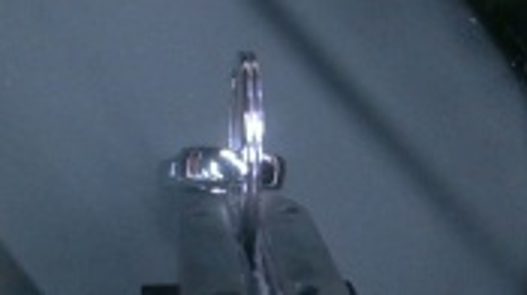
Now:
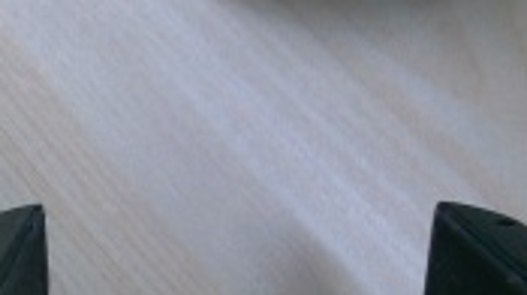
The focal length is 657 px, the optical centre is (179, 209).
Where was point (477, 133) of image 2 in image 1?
out of view
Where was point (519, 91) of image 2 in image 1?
out of view
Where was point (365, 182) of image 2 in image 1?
out of view
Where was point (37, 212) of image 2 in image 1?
on the gripper
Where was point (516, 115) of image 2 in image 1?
out of view
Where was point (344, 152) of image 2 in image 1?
out of view
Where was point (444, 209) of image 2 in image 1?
on the gripper
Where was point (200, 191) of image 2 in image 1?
out of view
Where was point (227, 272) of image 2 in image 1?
out of view
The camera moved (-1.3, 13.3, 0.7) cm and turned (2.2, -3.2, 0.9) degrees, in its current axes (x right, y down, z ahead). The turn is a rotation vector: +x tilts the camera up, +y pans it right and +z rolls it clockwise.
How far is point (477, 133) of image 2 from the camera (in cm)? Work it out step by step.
Same point in image 1: out of view, so can't triangulate
Depth ≈ 14.7 cm
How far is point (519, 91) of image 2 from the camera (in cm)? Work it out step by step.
Same point in image 1: out of view, so can't triangulate
Depth ≈ 14.8 cm
